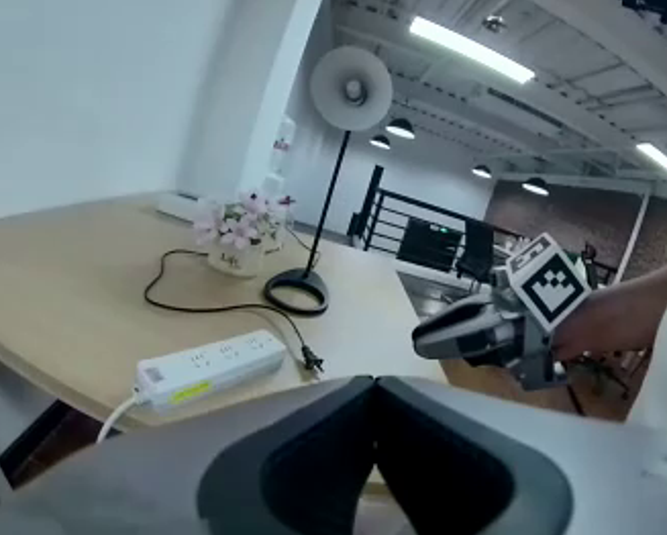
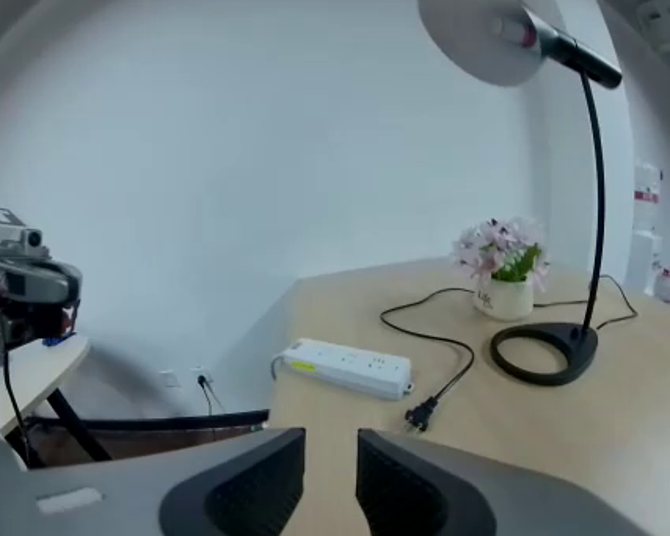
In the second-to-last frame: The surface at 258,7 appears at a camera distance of 1.153 m.
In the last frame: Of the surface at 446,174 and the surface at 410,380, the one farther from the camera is the surface at 446,174.
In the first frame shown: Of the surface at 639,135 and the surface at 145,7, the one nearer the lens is the surface at 145,7.
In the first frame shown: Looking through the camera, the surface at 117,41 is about 0.618 m away.
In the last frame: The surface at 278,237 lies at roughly 0.883 m from the camera.
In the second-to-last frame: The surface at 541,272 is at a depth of 0.272 m.
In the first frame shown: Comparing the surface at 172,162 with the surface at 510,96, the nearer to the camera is the surface at 172,162.
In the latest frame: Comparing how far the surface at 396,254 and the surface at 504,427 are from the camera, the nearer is the surface at 504,427.
